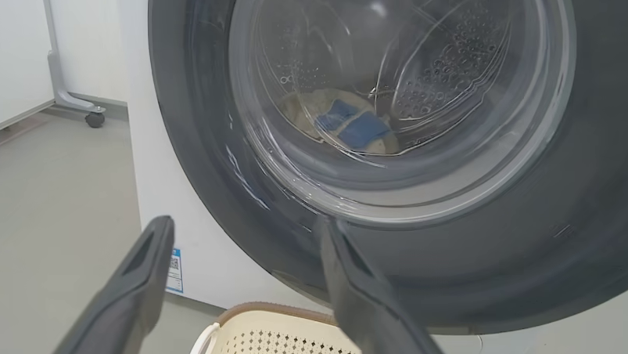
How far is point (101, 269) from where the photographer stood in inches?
27.56

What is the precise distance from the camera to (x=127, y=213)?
85.0cm

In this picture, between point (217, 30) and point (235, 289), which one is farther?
point (235, 289)

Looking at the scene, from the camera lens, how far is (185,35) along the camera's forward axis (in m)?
0.389

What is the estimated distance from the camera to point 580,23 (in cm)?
35.5

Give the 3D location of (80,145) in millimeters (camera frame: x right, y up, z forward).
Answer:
(-722, 97, 1086)

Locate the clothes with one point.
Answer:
[347,125]

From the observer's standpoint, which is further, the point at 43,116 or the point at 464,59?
the point at 43,116

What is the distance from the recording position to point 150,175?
0.522m

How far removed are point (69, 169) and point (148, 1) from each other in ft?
2.652

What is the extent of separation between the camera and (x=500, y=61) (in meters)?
0.405

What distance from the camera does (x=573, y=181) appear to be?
396mm

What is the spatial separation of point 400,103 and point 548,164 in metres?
0.155

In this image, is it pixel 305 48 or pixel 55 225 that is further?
pixel 55 225

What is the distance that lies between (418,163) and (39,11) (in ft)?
3.933

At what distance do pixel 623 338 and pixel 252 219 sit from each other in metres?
0.759

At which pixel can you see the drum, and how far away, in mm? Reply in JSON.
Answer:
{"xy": [453, 55], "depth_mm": 420}

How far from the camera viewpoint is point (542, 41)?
378 millimetres

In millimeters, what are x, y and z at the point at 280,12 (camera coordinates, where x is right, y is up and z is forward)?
(-36, 179, 414)
